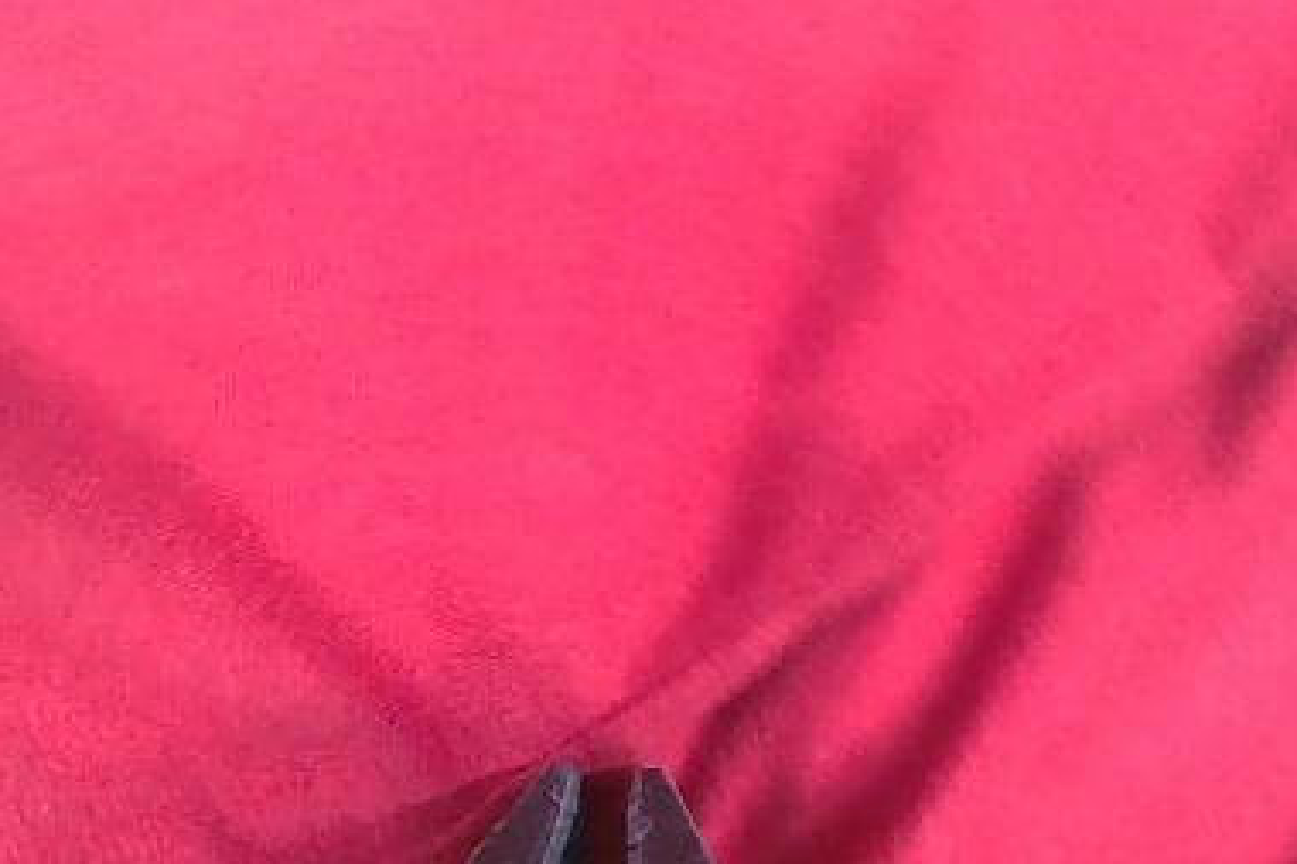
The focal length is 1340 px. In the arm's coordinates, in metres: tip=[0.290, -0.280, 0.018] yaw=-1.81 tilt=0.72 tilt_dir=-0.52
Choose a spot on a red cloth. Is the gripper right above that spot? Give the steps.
Red cloth: pixel (1015, 343)
Going straight down, the gripper lands at: (600, 802)
Gap right in the image ≈ 0.049 m
Gap up in the image ≈ 0.050 m
Image right, in the arm's axes = (cos(yaw), sin(yaw)) = (cos(-1.81), sin(-1.81)) = (-0.237, -0.972)
Image up, in the arm's axes = (-sin(yaw), cos(yaw)) = (0.972, -0.237)
Move = gap right × image right + gap up × image up = 0.049 × (-0.237, -0.972) + 0.050 × (0.972, -0.237) = (0.037, -0.059) m
Target = tip + move = (0.290, -0.280) + (0.037, -0.059) = (0.327, -0.339) m
Distance to move = √(0.037² + (-0.059)²) = 0.070 m
Lined up (within 0.02 m)? 0.070 ≥ 0.02, so no
